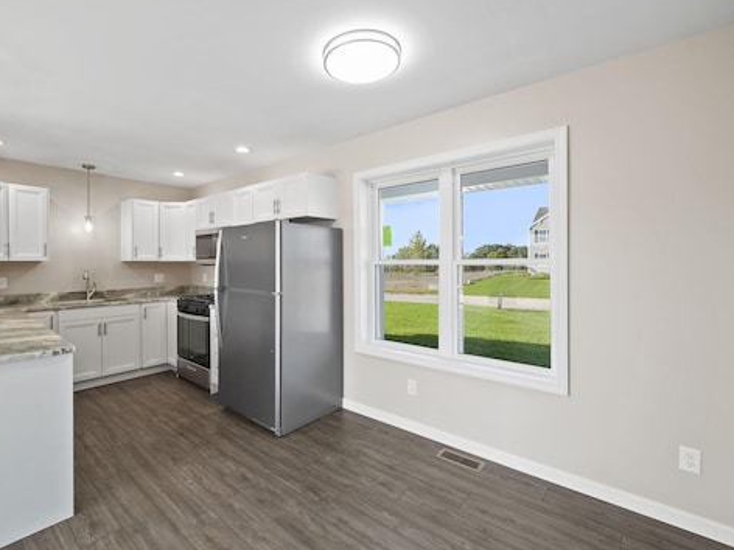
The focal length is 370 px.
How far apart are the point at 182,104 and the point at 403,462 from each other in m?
2.98

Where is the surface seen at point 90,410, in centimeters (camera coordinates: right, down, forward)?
(-259, 127, 324)

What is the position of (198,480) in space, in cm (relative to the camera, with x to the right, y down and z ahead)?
(-110, 132, 232)

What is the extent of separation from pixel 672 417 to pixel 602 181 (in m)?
1.33

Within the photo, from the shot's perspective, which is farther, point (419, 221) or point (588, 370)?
point (419, 221)

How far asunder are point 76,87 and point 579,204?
3239 millimetres

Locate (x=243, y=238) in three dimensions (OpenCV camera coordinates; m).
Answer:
(-1.13, -0.33, 3.19)

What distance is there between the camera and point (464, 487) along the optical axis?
2.40 metres

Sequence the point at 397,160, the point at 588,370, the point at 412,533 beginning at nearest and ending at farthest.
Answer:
the point at 412,533, the point at 588,370, the point at 397,160

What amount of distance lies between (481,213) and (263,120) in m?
1.85

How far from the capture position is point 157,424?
3038 millimetres

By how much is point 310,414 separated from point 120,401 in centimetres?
200

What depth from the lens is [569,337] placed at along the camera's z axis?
241cm

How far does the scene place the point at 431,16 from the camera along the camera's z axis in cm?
171

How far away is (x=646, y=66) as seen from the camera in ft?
6.99

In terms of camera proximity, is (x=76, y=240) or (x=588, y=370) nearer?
(x=588, y=370)

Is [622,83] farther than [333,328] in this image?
No

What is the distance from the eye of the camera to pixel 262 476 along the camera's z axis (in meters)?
2.40

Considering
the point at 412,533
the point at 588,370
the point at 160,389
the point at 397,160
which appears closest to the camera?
the point at 412,533

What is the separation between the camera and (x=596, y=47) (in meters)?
2.06

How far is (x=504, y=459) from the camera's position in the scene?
2.66 m

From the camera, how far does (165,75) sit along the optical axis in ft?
6.81

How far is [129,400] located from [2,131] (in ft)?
8.84
